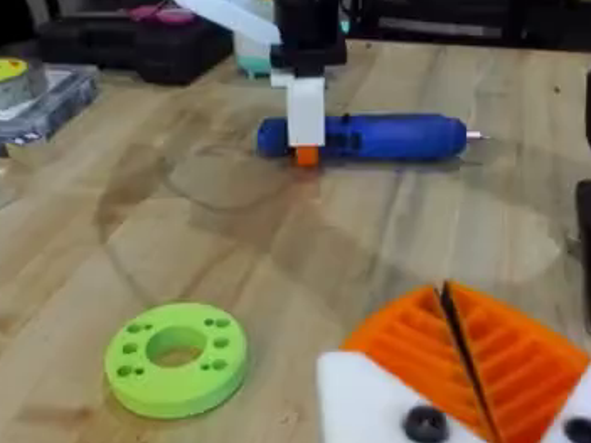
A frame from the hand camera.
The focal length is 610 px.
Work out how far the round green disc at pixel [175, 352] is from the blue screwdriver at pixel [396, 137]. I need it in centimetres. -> Approx. 31.1 centimetres.
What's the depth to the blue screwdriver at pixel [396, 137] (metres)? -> Approx. 0.582 metres.
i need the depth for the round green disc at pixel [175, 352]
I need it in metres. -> Approx. 0.401 metres.
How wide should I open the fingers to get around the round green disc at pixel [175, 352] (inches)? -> Approx. 3.4 inches.
